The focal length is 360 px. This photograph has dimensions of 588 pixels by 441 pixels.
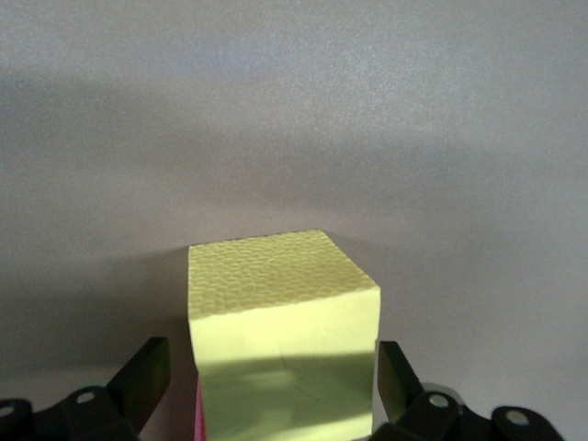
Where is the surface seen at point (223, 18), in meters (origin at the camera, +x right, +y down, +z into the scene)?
(-0.026, -0.074, 0.127)

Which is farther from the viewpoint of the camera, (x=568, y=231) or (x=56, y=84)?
(x=568, y=231)

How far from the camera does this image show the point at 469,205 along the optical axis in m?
0.183

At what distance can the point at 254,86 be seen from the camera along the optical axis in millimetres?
137

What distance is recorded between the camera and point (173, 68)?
12.8cm

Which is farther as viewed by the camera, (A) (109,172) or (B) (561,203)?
(B) (561,203)

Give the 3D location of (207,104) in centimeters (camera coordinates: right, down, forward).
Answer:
(-3.4, -4.6, 13.5)

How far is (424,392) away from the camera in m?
0.113

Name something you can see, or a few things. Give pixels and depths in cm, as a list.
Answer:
- yellow block (276, 322): 10.1 cm

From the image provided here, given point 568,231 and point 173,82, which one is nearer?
point 173,82

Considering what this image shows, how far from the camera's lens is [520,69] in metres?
0.166

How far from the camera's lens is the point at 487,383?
233mm

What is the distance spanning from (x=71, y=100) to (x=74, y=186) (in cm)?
3.0

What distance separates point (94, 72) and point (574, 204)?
24.7 centimetres

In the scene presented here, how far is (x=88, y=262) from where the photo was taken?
141 mm

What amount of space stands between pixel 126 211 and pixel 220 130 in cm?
4.9

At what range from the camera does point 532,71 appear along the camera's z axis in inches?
6.60

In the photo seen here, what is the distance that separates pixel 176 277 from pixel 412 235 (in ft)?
0.374
